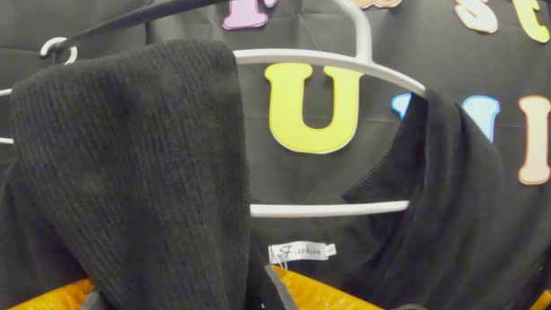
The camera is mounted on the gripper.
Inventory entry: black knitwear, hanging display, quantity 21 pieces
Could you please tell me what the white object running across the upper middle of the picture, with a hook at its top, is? A clothes hanger
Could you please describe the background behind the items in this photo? A black backdrop with colourful cutouts
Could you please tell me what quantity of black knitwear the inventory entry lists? The inventory entry lists 21 pieces of black knitwear.
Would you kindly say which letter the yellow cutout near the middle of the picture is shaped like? The letter U
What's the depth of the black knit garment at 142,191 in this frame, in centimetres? 9.9 centimeters
